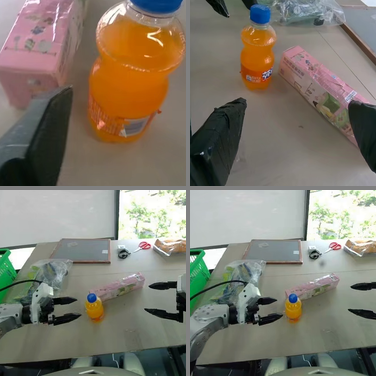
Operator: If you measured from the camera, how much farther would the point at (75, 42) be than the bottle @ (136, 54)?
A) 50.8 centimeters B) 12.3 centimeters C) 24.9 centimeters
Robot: B
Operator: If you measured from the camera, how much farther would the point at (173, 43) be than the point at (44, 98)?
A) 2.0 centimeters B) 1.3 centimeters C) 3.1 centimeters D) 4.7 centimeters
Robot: C
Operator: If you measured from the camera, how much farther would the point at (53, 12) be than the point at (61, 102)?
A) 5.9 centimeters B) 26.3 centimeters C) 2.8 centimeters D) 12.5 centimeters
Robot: D
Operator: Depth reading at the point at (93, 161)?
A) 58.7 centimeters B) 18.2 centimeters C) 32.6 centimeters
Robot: B
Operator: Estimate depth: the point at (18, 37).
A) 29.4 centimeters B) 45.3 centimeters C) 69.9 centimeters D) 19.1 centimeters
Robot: D
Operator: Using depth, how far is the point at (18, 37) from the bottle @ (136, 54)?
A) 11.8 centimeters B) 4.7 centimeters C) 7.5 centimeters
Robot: A
